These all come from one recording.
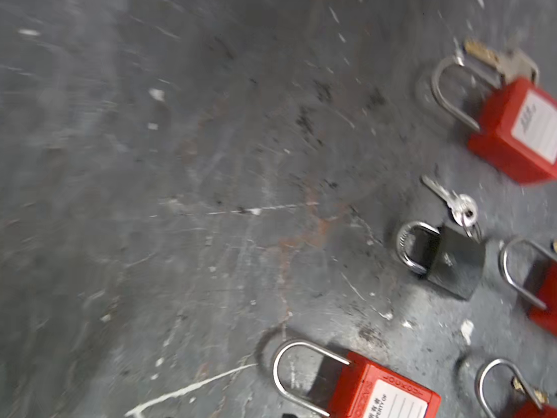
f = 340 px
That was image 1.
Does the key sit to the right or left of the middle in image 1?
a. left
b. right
b. right

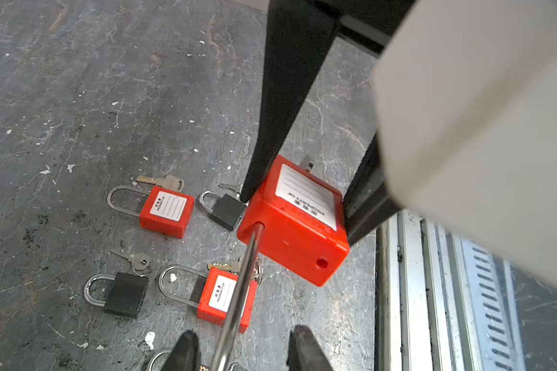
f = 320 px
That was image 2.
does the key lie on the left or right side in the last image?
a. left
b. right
a. left

